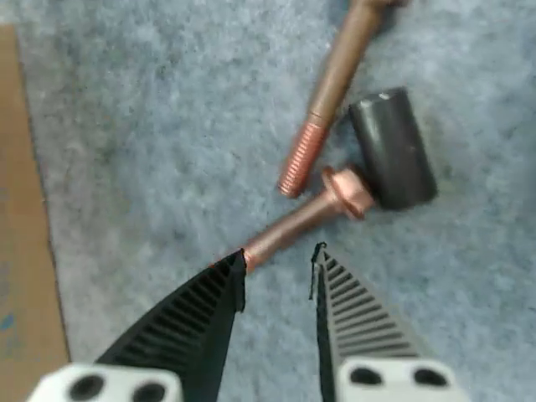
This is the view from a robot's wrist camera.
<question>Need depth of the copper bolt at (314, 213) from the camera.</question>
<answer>About 127 millimeters from the camera.</answer>
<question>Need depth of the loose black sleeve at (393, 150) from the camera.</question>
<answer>About 111 millimeters from the camera.</answer>
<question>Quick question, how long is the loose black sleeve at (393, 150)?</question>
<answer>Somewhere around 35 millimeters.</answer>
